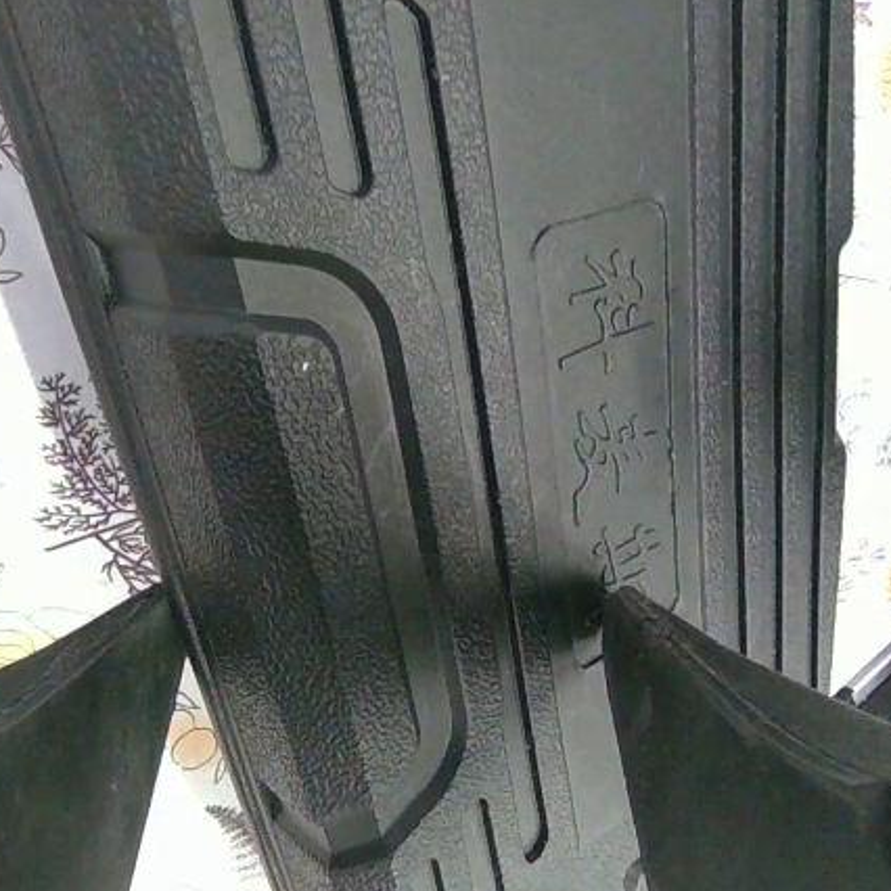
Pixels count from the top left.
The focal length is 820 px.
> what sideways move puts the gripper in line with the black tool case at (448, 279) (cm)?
right 0.9
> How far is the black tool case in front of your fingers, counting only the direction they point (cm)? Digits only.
1.2
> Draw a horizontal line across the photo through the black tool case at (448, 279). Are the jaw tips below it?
yes
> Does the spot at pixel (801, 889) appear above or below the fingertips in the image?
below
